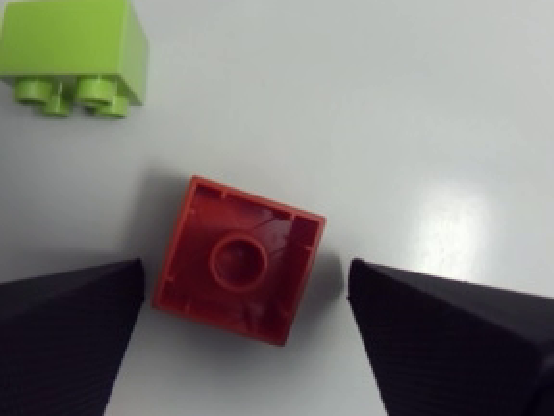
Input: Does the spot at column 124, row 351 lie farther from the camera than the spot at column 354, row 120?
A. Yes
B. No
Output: B.
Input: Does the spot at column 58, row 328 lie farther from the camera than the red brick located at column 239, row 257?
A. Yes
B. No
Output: B.
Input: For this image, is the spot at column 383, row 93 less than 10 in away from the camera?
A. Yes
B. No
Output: A.
